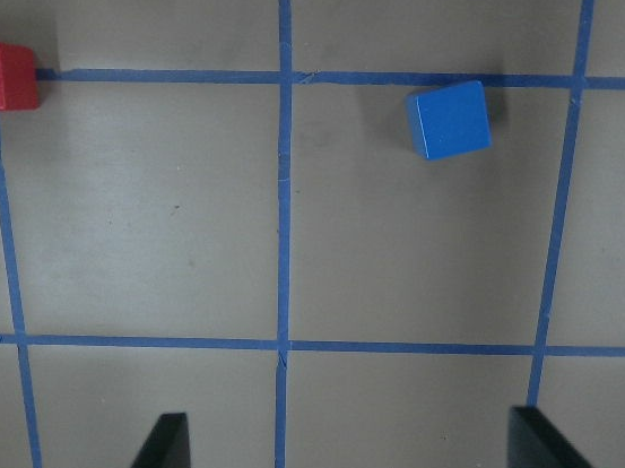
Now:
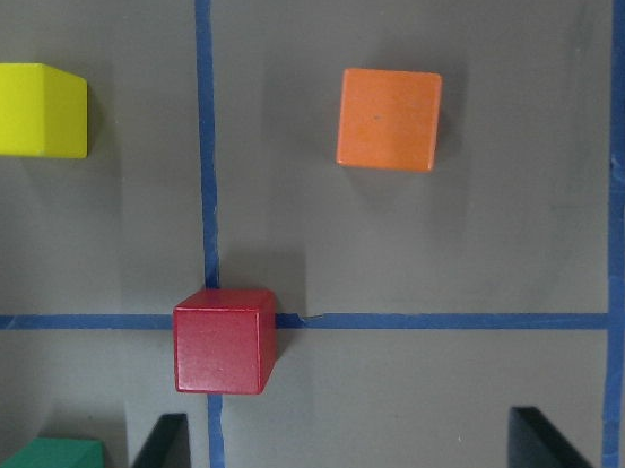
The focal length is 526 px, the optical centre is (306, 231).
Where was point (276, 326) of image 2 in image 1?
[36, 77]
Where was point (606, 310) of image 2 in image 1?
[278, 68]
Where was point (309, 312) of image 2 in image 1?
[62, 67]
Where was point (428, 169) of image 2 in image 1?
out of view
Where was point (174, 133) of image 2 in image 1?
out of view
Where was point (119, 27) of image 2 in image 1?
out of view
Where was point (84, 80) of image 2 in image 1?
out of view
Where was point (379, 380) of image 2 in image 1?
[117, 122]
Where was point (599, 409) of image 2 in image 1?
[276, 145]
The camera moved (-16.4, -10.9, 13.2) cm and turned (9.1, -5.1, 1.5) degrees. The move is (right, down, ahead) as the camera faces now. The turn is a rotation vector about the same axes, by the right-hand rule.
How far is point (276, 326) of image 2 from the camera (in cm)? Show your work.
In image 1: (36, 77)
Lens distortion: small
Corrected for the turn = (36, 77) rotated by (-9.1, 5.1, -1.5) degrees = (97, 175)
Disparity in x = 97 - 276 = -179 px
Pixels from centre = 97 - 306 = -209 px
Depth = (focal length * move right - pixels from centre * move ahead) / disparity = (526 * (-16.4) - (-209) * 13.2) / (-179) = (-8626.4 - (-2758.8)) / (-179) = -5867.6 / (-179) = 32.8 cm
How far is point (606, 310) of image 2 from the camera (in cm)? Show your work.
In image 1: (278, 68)
Lens distortion: small
Corrected for the turn = (278, 68) rotated by (-9.1, 5.1, -1.5) degrees = (322, 156)
Disparity in x = 322 - 606 = -284 px
Pixels from centre = 322 - 306 = 16 px
Depth = (focal length * move right - pixels from centre * move ahead) / disparity = (526 * (-16.4) - 16 * 13.2) / (-284) = (-8626.4 - 211.2) / (-284) = -8837.6 / (-284) = 31.1 cm
